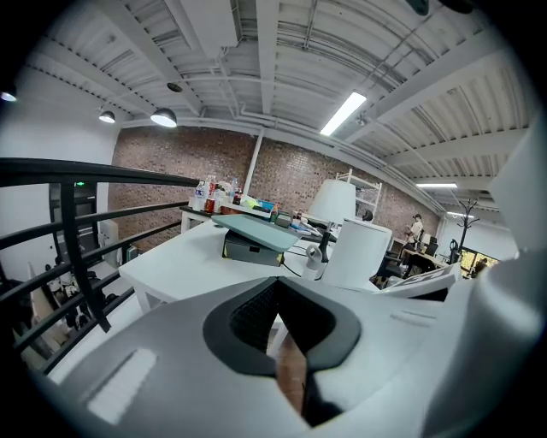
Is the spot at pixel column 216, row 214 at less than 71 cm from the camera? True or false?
false

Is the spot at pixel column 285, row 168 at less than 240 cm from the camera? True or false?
false

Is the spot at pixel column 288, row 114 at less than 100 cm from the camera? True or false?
false

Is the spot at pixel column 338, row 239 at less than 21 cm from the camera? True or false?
false

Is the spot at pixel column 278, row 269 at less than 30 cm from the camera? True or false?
false

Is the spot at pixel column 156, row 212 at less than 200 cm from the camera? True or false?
false

